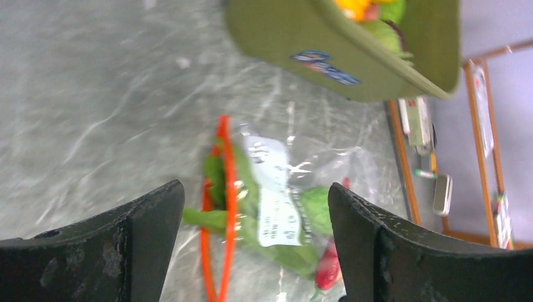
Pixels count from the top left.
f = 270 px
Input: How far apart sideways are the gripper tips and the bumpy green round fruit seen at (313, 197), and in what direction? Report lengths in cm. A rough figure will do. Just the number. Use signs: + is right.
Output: +7
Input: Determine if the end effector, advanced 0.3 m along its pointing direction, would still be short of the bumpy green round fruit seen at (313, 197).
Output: no
